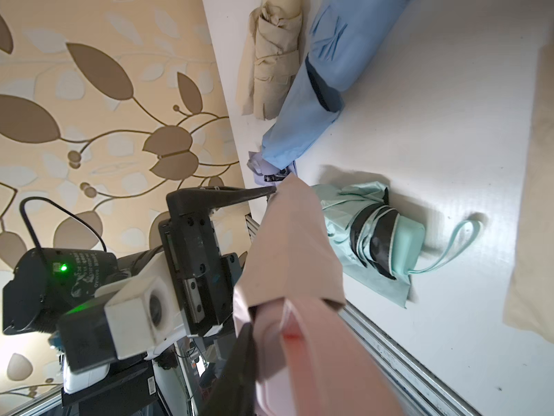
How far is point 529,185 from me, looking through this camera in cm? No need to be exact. 15 cm
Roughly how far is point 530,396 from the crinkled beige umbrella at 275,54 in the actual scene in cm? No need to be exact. 42 cm
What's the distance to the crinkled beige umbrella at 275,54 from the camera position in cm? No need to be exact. 31 cm
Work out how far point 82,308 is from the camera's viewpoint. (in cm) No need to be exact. 14 cm
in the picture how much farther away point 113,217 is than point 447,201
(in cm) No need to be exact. 49 cm
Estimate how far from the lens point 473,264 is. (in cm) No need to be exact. 20 cm
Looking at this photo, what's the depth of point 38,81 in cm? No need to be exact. 55 cm
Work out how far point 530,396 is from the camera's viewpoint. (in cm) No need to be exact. 19 cm
